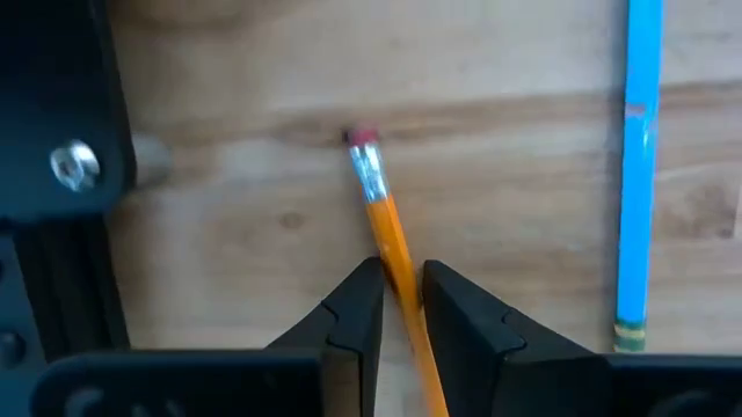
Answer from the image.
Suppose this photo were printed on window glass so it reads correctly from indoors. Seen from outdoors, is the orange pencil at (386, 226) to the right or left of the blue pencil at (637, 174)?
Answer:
Right
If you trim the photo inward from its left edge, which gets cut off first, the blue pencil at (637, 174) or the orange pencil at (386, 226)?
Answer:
The orange pencil
